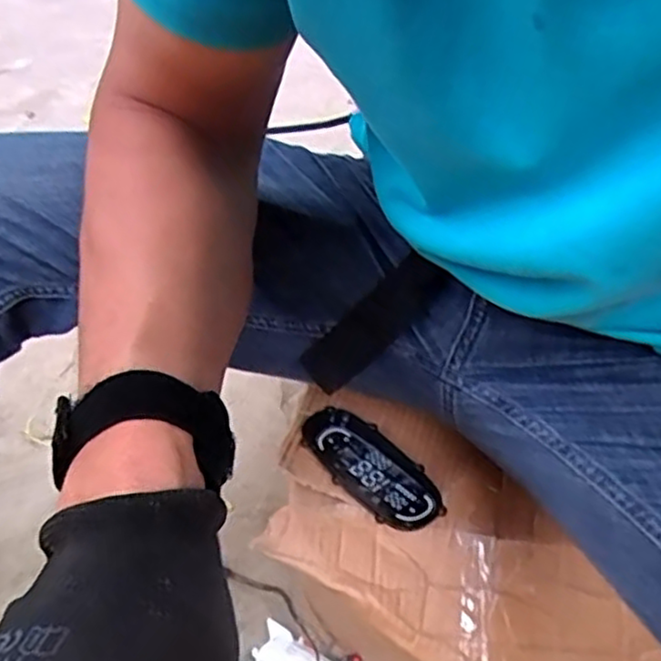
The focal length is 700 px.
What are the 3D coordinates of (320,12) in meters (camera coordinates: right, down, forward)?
(-0.004, -0.111, 0.245)

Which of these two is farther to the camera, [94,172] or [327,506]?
[327,506]

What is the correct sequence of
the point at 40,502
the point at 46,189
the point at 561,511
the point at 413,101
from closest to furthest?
the point at 413,101, the point at 561,511, the point at 46,189, the point at 40,502

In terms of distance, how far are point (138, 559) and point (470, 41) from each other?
0.195 m

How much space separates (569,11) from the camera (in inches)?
8.00

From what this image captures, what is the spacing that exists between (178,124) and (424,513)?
0.308 metres

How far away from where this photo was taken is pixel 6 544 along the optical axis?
0.722 meters

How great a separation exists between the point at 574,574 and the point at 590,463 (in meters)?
0.147

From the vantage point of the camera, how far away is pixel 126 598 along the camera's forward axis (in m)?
0.195

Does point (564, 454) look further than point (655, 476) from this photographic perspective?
Yes

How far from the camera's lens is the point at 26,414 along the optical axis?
2.865 ft

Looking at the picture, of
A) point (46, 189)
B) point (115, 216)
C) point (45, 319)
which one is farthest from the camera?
point (45, 319)

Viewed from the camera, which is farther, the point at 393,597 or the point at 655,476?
the point at 393,597

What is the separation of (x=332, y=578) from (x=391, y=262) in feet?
0.726

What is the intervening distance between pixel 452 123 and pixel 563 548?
0.331m

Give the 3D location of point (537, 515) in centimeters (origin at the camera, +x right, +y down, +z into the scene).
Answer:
(14.6, 13.0, 49.2)

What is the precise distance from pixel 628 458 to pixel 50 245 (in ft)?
1.165

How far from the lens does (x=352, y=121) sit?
0.460 metres

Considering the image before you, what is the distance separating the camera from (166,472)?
0.750 feet

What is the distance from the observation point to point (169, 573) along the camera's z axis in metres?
0.206

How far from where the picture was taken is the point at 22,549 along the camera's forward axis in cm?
71.4

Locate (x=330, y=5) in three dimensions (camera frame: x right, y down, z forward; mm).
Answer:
(0, -112, 240)

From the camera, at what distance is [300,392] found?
610 millimetres
